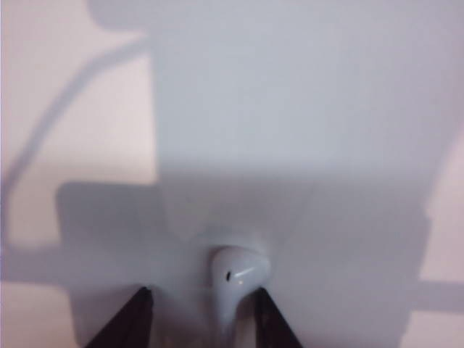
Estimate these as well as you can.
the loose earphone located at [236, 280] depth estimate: 9.0 cm
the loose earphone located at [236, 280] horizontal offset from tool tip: 0.9 cm right
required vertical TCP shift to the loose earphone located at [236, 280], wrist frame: 1.0 cm up
